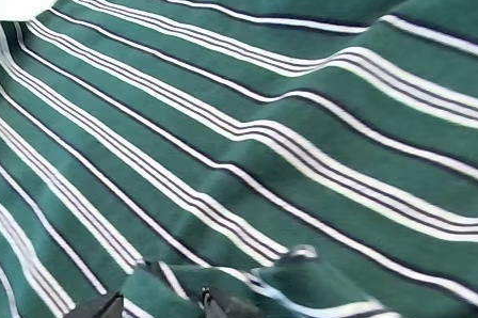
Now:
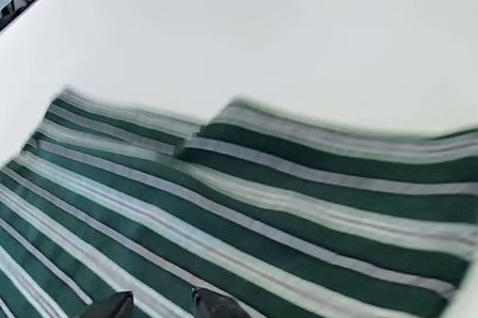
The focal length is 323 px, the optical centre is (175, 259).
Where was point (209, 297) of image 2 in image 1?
on the gripper
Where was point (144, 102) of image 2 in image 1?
out of view
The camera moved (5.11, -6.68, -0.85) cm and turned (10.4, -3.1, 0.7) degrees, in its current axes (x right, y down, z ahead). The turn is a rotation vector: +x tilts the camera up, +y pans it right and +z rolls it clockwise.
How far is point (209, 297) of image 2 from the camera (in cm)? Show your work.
In image 1: it moves with the camera, so can't triangulate
Estimated depth ≈ 9.2 cm
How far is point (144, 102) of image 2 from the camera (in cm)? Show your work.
In image 1: out of view, so can't triangulate
Estimated depth ≈ 28.0 cm
